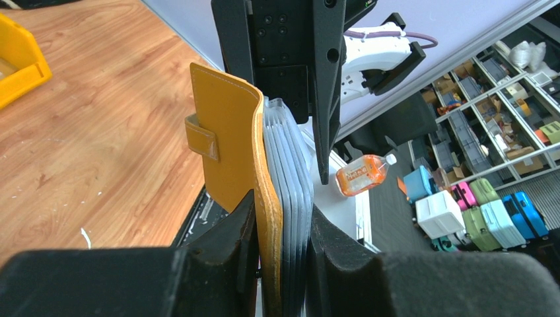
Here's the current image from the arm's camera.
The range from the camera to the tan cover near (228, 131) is 163 millimetres.
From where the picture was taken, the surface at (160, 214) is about 490 millimetres away.
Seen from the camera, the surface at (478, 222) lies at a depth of 3634 millimetres.
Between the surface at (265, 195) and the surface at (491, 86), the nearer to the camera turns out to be the surface at (265, 195).
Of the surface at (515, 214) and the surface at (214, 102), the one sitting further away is the surface at (515, 214).
